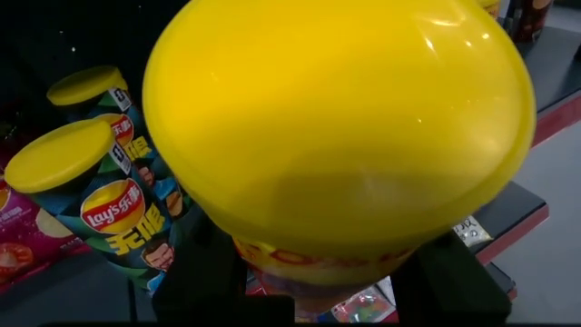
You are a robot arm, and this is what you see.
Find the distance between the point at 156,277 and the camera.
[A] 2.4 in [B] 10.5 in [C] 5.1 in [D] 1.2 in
[B] 10.5 in

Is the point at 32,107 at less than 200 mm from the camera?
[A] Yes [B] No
[B] No

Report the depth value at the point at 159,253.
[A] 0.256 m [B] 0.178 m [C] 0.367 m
[A] 0.256 m

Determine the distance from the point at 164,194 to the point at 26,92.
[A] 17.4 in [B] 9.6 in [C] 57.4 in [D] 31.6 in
[B] 9.6 in

